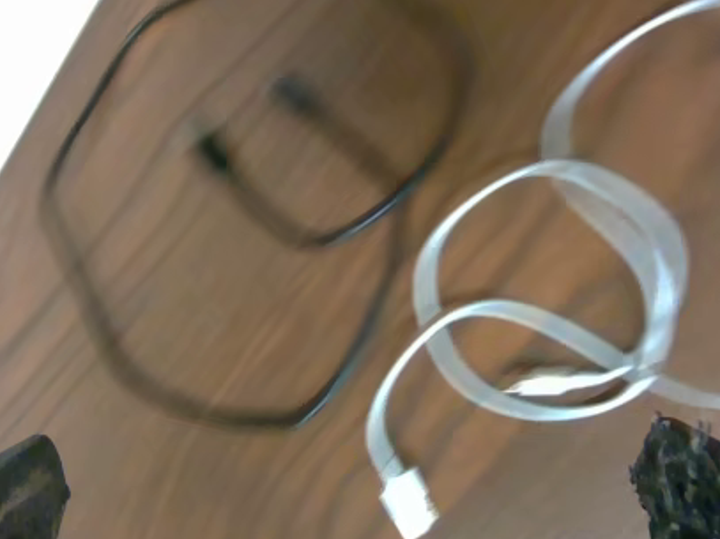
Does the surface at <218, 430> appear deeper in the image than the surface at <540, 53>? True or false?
True.
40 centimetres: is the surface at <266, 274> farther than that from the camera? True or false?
False.
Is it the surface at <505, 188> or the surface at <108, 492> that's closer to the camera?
The surface at <505, 188>.
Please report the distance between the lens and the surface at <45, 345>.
Around 34.7 centimetres.
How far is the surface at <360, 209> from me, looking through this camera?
Around 27.9 centimetres.
